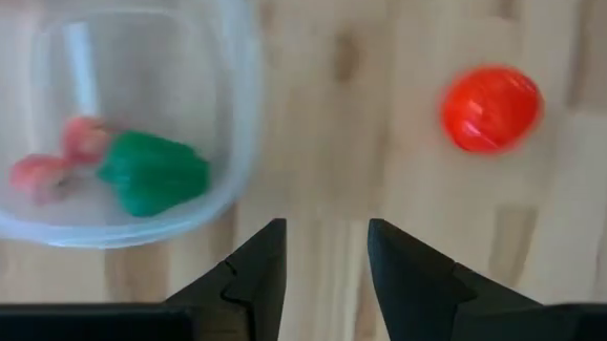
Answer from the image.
**Question:** Say how far the spot at pixel x=422, y=36 is from the spot at pixel x=0, y=125. (in meters) Answer in a sentence.
**Answer:** It comes to 0.275 meters.

**Question:** How distant is the green toy pepper @ x=153, y=173 from the round red toy tomato @ x=492, y=109? (in meters) Tell me briefly.
**Answer:** Estimated: 0.197 meters.

**Question:** distance camera the round red toy tomato @ x=492, y=109
(in meters) Answer in a sentence.
**Answer:** The round red toy tomato @ x=492, y=109 sits about 0.196 meters away.

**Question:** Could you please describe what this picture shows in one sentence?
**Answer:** A black two-fingered gripper is above a wooden surface, with a shiny red round object on the right and a translucent container holding a green item and some pinkish-red items on the left.

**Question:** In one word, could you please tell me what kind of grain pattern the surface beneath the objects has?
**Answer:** Wood

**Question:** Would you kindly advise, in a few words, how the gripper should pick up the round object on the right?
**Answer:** Grip its sides gently.

**Question:** Is the spot at pixel x=340, y=99 at a shallower depth than the green toy pepper @ x=153, y=173?
**Answer:** No.

